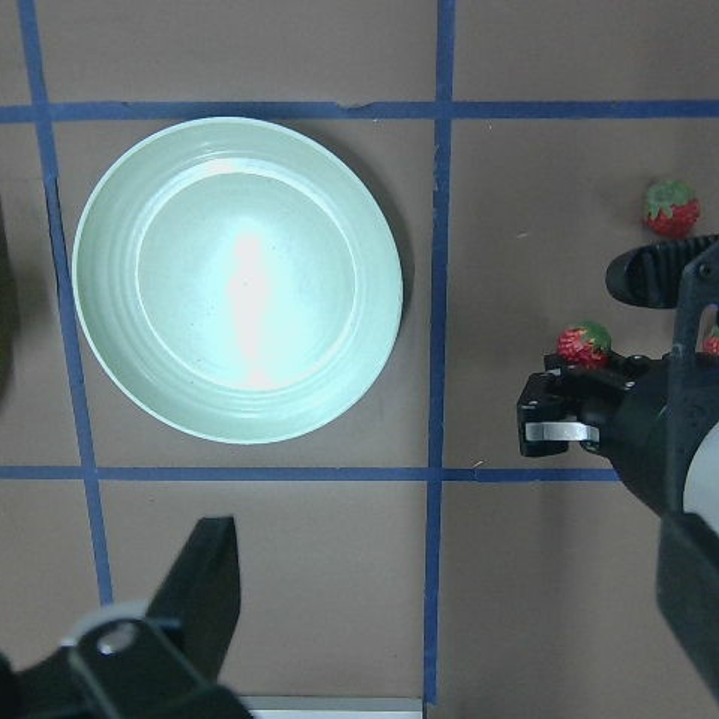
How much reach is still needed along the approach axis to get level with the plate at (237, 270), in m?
Around 0.287 m
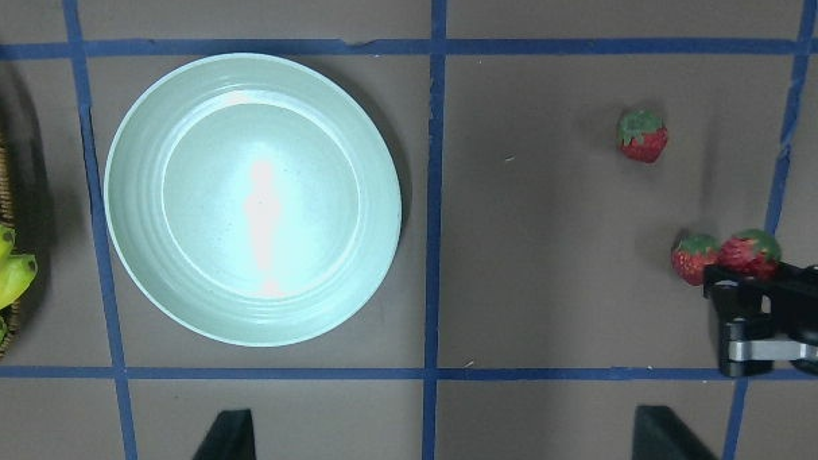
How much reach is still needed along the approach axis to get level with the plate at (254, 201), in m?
Around 0.288 m
